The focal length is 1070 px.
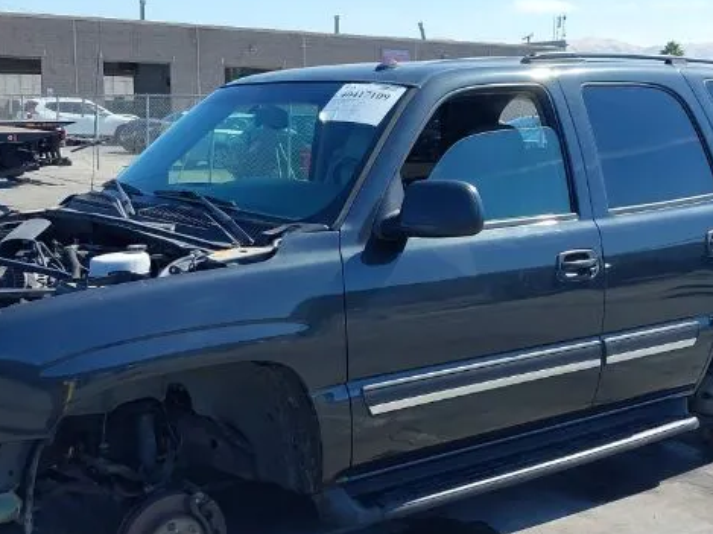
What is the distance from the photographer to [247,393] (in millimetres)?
3998

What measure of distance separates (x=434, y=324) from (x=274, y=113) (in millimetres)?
1303

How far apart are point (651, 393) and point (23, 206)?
13.7 meters

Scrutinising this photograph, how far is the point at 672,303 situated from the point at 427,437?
1502 millimetres

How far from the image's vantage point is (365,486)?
412 centimetres

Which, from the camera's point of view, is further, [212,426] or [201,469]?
[201,469]

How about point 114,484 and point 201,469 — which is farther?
point 201,469

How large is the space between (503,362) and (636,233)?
0.95 m

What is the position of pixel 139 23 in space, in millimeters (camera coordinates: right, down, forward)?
(-8659, -9685, 42714)

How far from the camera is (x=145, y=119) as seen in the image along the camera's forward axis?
25441 millimetres

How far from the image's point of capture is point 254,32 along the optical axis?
4485 centimetres

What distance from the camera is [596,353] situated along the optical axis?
4.68m

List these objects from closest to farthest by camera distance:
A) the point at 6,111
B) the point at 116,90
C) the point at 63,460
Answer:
1. the point at 63,460
2. the point at 6,111
3. the point at 116,90

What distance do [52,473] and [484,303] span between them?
1744mm

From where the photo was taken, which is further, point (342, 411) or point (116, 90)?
point (116, 90)

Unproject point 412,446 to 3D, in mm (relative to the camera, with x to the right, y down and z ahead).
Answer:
(220, 703, 4188)

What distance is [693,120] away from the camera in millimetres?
5309

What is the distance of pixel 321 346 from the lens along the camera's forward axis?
379cm

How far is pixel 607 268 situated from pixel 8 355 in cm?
256

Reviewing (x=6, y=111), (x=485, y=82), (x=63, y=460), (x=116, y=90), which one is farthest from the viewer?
(x=116, y=90)

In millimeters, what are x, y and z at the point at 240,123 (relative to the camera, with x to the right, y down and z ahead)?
(-520, -643, 4825)

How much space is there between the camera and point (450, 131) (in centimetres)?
451

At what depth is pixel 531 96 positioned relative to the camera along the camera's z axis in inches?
186
